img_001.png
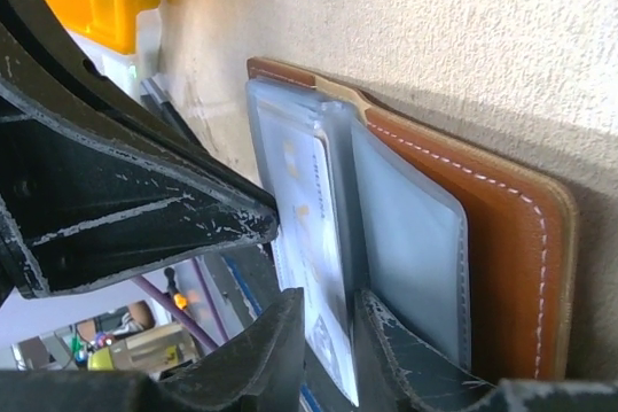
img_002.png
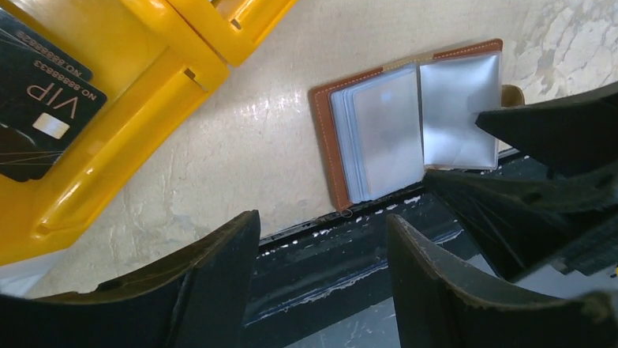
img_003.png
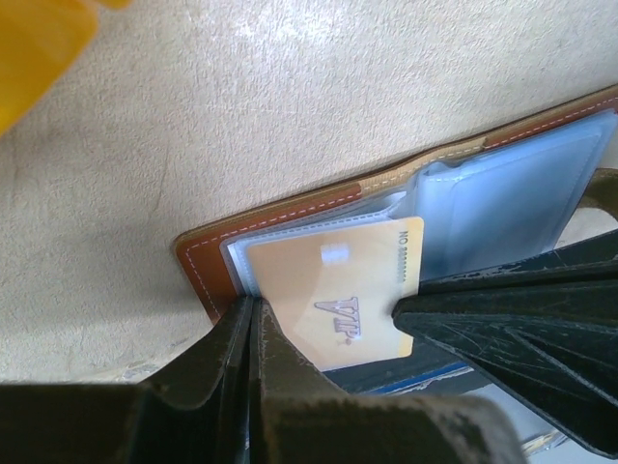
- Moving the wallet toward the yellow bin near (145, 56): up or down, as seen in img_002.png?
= up
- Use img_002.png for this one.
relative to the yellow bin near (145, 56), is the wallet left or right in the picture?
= right
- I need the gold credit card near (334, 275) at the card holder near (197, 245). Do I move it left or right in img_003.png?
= left
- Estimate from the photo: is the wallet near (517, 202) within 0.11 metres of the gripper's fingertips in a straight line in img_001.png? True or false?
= True
